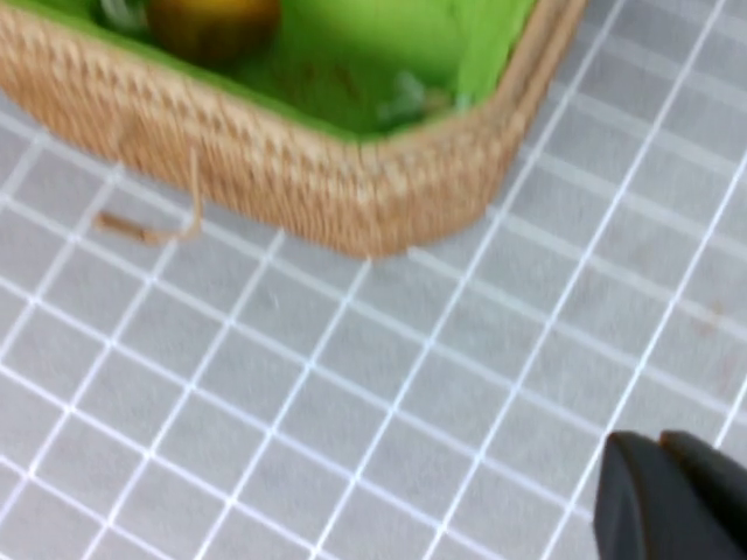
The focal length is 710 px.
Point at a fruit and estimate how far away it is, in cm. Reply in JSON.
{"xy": [206, 32], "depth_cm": 35.6}
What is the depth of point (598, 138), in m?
0.381
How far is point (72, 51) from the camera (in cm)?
27.4
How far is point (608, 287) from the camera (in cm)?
36.9
